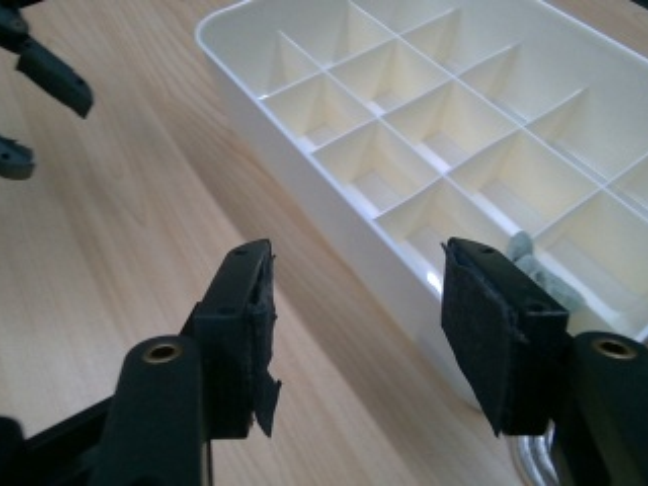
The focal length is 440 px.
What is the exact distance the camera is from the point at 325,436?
0.22 meters

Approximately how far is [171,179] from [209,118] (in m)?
0.06

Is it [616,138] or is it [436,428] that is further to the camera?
[616,138]

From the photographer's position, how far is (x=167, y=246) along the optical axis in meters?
0.28

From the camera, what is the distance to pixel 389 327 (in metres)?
0.25

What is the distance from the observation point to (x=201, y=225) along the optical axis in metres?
0.29

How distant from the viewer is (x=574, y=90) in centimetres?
28.9

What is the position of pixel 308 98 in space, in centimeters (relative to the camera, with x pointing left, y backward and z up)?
(1.0, -30.2, 10.0)

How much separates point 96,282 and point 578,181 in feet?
0.96

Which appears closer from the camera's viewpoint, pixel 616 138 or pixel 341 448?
pixel 341 448

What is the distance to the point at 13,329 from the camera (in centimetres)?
25.8

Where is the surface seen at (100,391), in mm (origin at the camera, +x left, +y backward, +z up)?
(122, -237, -81)

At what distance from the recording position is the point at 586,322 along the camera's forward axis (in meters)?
0.20

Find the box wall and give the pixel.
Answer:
(318,203)

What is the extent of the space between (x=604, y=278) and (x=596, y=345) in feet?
0.76

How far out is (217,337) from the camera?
0.230 ft

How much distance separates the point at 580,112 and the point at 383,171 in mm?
136
